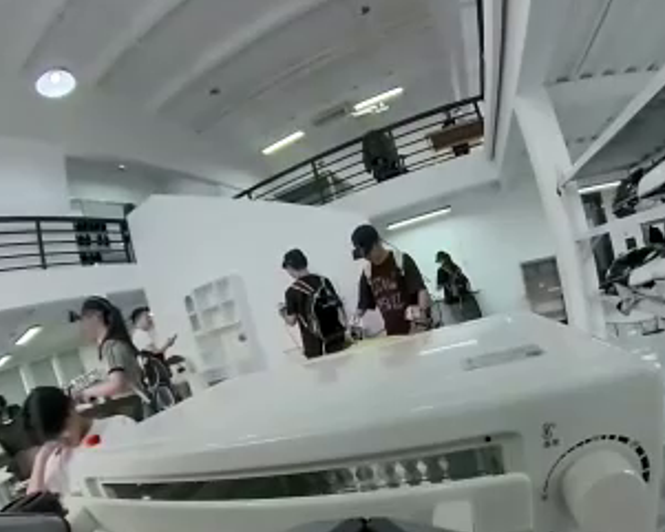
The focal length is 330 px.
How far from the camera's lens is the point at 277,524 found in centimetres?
12.5

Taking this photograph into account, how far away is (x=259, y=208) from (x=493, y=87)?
2.89 m

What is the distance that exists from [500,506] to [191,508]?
6.10 inches

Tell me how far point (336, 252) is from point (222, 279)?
4.840ft

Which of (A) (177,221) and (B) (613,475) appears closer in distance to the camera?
(B) (613,475)

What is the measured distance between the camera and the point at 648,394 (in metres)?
0.10

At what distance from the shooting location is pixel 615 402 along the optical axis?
0.347 ft

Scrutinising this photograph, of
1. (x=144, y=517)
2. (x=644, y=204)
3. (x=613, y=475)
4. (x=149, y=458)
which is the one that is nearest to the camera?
(x=613, y=475)

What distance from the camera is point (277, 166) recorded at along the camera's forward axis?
6354mm

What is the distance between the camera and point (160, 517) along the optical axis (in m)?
0.14

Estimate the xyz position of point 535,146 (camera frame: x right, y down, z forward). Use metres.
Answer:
(1.632, -1.066, 2.498)

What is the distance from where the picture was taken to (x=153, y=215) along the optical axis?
4.71 meters

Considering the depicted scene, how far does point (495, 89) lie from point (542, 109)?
0.62 m

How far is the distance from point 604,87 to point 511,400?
4157 millimetres

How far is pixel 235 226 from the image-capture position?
13.886 ft

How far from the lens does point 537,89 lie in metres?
2.50

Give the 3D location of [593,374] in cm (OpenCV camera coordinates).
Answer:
(11.5, 4.3, 11.6)

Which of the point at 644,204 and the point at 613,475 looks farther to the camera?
the point at 644,204

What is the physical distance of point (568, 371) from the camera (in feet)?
0.42

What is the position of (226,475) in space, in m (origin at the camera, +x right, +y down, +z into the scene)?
(-0.067, 0.120, 0.169)

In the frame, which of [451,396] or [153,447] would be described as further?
[153,447]

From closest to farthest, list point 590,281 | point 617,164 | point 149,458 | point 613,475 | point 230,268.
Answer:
1. point 613,475
2. point 149,458
3. point 617,164
4. point 590,281
5. point 230,268

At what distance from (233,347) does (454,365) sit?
13.676ft
